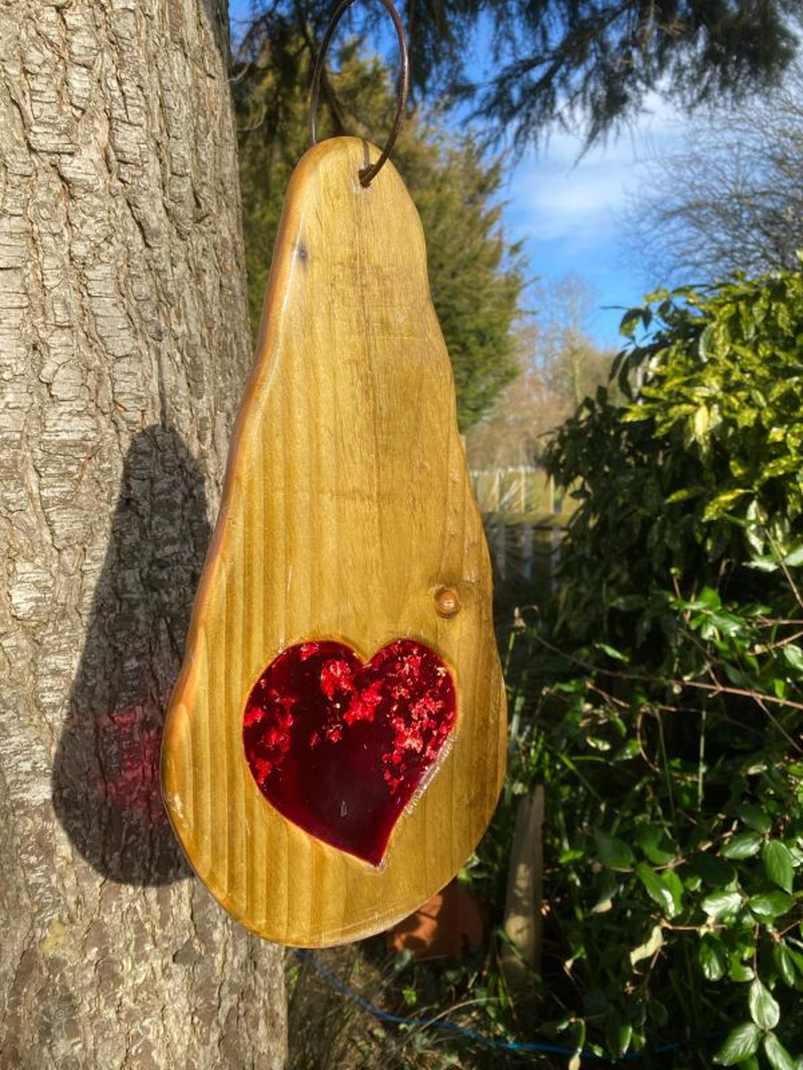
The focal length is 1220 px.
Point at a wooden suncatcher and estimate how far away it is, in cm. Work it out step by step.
Pixel: (336, 566)
Opposite edges: (316, 940), (363, 145)
Size in pixels = sqrt((363 - 316)**2 + (940 - 145)**2) = 796 px
Physical size ~ 27.3 cm
Depth = focal length * physical size / size in pixels = 1220 * 27.3 / 796 = 41.8 cm
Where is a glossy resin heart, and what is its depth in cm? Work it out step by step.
Pixel: (347, 738)
Opposite edges: (285, 816), (422, 645)
Size in pixels = sqrt((422 - 285)**2 + (816 - 645)**2) = 219 px
Physical size ~ 7.6 cm
Depth = focal length * physical size / size in pixels = 1220 * 7.6 / 219 = 42.3 cm
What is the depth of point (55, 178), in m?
0.471
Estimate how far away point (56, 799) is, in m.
0.485
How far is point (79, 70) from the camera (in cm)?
47.2
